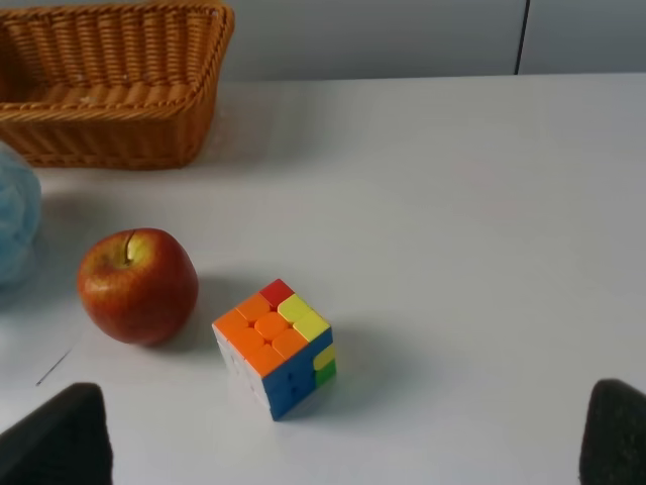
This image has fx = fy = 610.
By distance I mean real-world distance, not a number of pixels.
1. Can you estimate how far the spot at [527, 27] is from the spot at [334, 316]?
around 16.1 inches
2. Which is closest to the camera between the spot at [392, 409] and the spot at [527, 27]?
the spot at [392, 409]
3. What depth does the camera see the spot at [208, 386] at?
around 16.4 inches
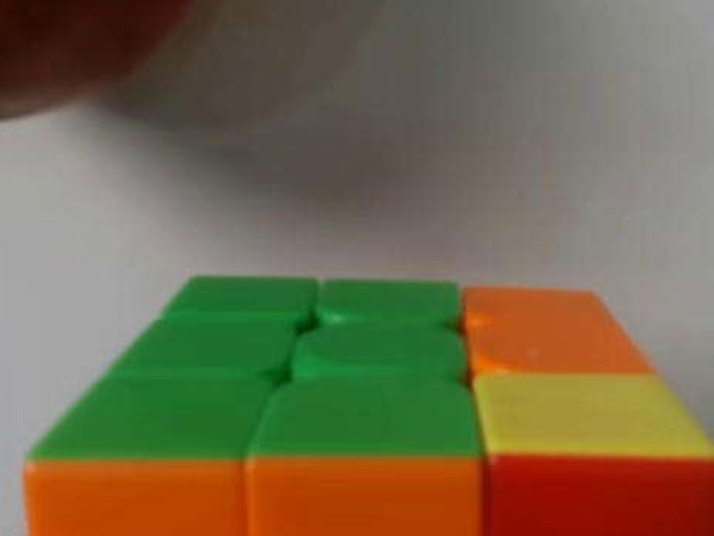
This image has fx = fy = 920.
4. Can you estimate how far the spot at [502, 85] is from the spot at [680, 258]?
around 1.7 inches
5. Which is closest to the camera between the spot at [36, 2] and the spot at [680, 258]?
the spot at [36, 2]
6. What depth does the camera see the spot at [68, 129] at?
around 7.0 inches
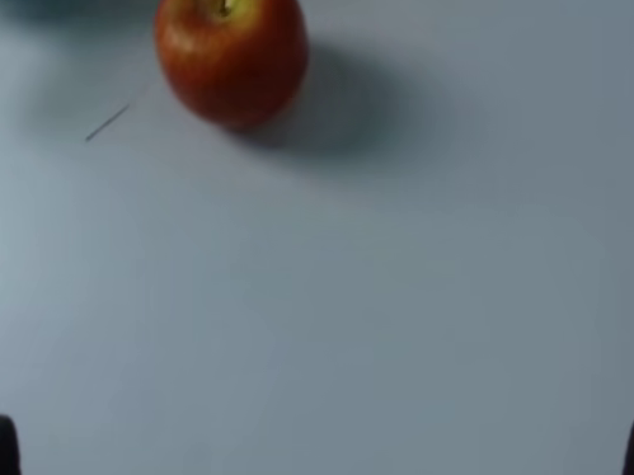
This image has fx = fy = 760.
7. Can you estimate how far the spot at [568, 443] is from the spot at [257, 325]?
around 6.1 inches
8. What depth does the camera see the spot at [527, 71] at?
around 16.6 inches
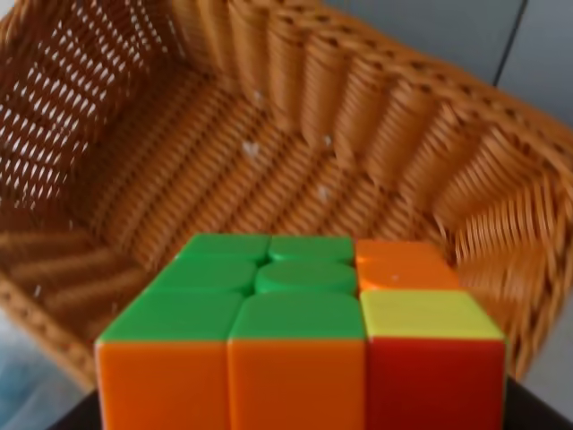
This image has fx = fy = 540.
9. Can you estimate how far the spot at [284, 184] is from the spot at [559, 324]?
around 6.4 inches
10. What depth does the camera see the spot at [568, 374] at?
around 10.6 inches
